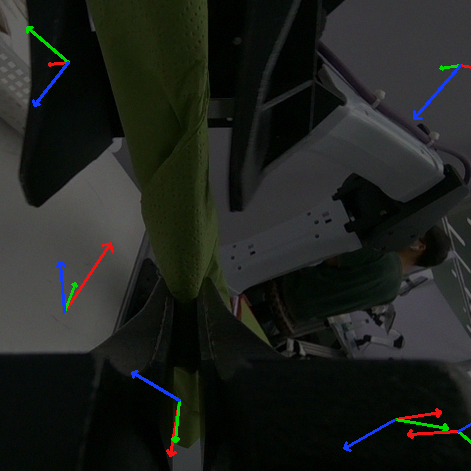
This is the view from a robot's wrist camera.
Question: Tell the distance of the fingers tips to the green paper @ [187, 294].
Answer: 0.026 m.

